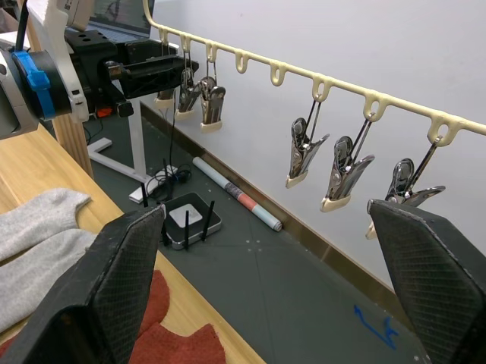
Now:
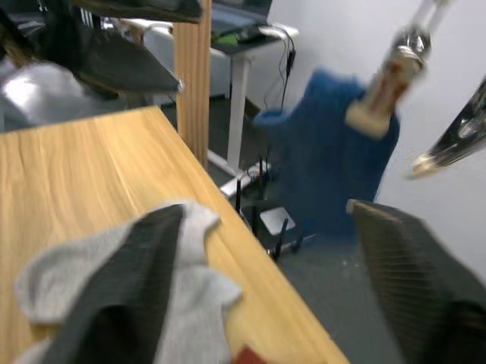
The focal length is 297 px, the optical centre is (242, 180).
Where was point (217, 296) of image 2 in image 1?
[84, 245]
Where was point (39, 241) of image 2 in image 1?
out of view
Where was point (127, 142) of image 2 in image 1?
[9, 153]
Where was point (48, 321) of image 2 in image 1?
out of view
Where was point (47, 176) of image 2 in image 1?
out of view
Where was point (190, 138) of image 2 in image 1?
[69, 144]
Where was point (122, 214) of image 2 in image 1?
[7, 206]
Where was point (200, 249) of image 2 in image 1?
[71, 218]
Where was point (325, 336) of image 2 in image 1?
[161, 256]
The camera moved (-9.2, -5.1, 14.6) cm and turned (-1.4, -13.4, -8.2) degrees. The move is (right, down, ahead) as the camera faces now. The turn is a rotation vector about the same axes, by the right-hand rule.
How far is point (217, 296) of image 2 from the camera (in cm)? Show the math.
Same point in image 1: (84, 245)
Lens distortion: small
Without the rotation = (84, 245) rotated by (1.4, 13.4, 8.2) degrees = (159, 216)
Parallax in y = 216 - 296 = -80 px
Pixels from centre = 216 - 180 = 36 px
Depth = (focal length * move down - pixels from centre * move ahead) / parallax = (297 * (-5.1) - 36 * 14.6) / (-80) = (-1514.7 - 525.6) / (-80) = -2040.3 / (-80) = 25.5 cm
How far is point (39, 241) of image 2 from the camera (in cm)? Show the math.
Same point in image 1: out of view, so can't triangulate
Estimated depth ≈ 29.0 cm
